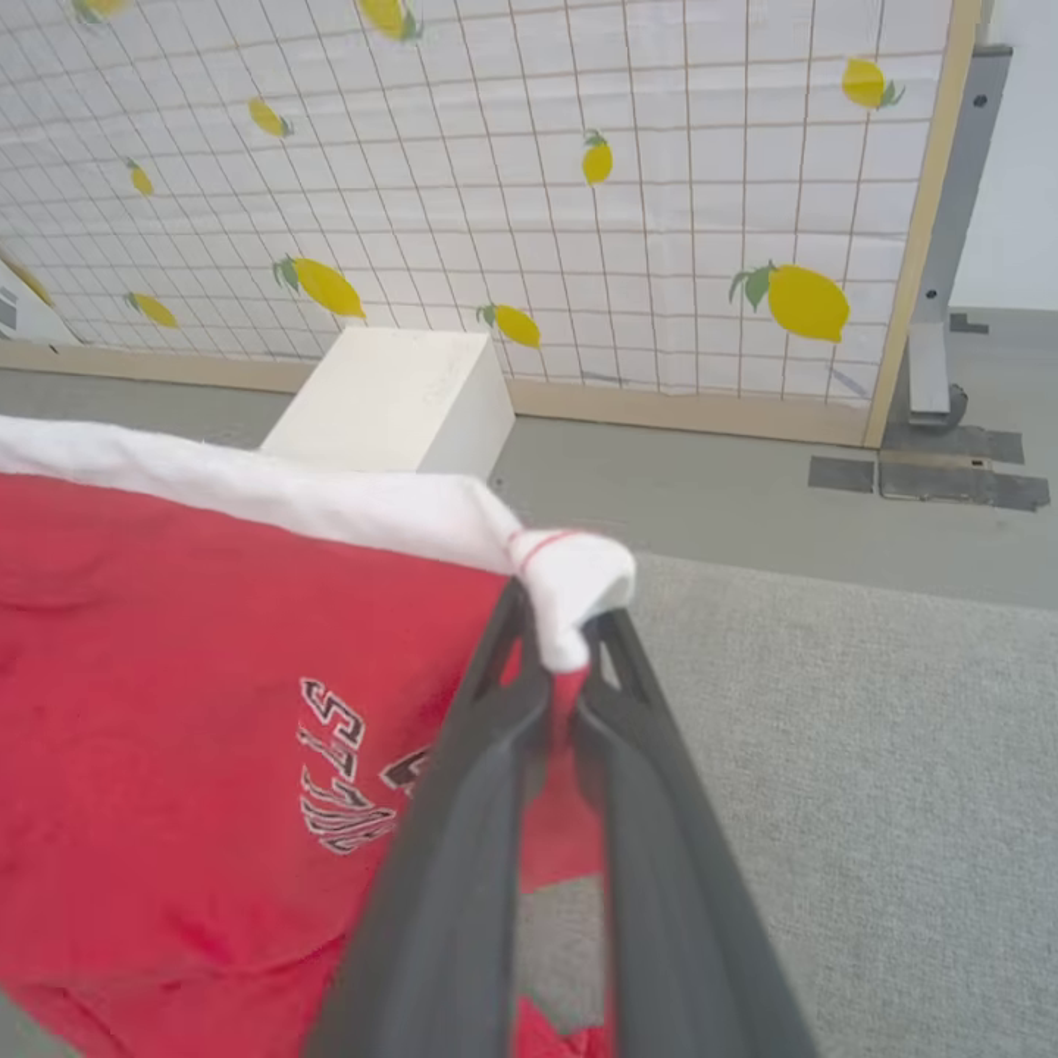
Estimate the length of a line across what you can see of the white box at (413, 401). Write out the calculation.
Real span ≈ 27.4 cm
Edge pixels: (298, 391), (513, 410)
Span in the image = √((513 − 298)² + (410 − 391)²) = 216 px
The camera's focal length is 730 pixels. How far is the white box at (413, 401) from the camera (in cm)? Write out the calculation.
Distance = focal length × real span / span in the image = 730 × 27.4 / 216 = 92.6 cm
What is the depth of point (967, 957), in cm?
25.2
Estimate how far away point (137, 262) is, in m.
1.002
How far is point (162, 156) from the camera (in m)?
0.839
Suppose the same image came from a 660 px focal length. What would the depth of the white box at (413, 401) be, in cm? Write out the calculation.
Distance = focal length × real span / span in the image = 660 × 27.4 / 216 = 83.7 cm
